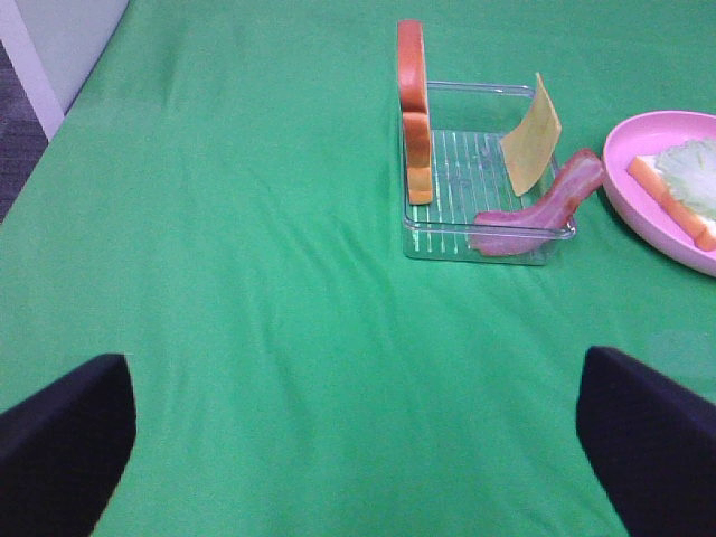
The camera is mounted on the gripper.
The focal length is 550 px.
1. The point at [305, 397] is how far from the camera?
38.0 cm.
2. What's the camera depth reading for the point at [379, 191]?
51.4 cm.
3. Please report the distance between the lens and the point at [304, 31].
68.9 cm.
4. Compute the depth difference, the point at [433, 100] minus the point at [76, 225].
9.8 cm.
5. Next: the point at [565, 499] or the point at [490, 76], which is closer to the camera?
The point at [565, 499].
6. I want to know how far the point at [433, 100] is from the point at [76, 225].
35.5 cm.
